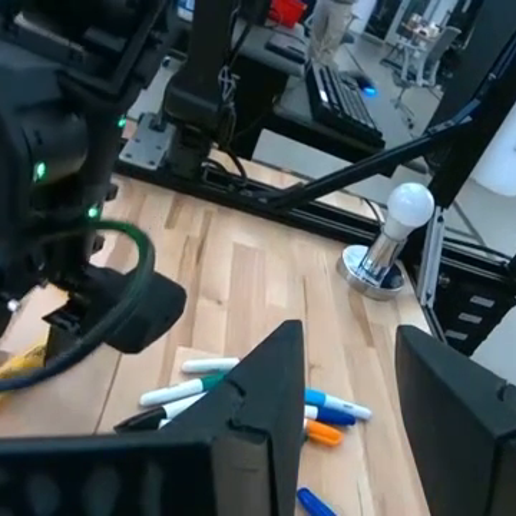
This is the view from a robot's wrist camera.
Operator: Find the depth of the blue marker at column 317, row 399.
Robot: Roughly 42.8 centimeters.
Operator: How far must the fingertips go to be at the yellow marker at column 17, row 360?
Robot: approx 32.6 centimeters
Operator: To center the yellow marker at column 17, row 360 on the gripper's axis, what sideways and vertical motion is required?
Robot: Shift 22.8 centimeters to the left and 12.7 centimeters down.
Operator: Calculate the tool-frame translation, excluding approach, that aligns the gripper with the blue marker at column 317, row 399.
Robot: The in-plane displacement from the gripper axis to the blue marker at column 317, row 399 amounts to 0.8 centimeters to the left and 20.9 centimeters down.
